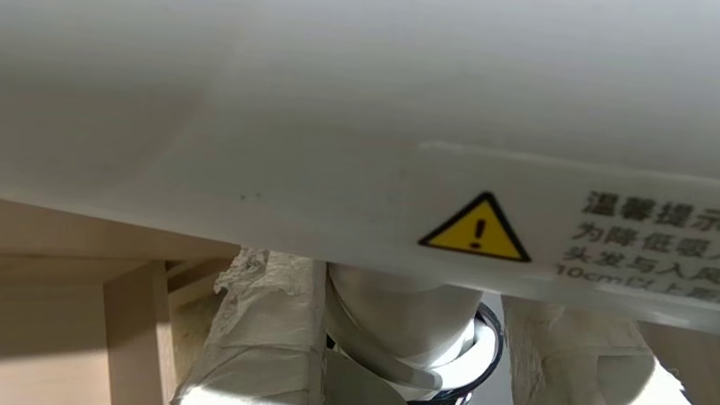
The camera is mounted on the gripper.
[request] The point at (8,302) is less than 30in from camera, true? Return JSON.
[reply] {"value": true}
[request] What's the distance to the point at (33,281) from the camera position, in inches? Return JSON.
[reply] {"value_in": 25.5}
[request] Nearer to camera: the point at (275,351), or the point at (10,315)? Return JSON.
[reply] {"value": "point at (275,351)"}
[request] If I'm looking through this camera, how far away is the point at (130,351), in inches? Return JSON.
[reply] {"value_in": 25.9}
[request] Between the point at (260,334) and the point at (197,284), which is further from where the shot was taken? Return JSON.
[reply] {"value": "point at (197,284)"}
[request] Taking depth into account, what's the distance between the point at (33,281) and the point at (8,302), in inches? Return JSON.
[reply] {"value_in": 1.3}
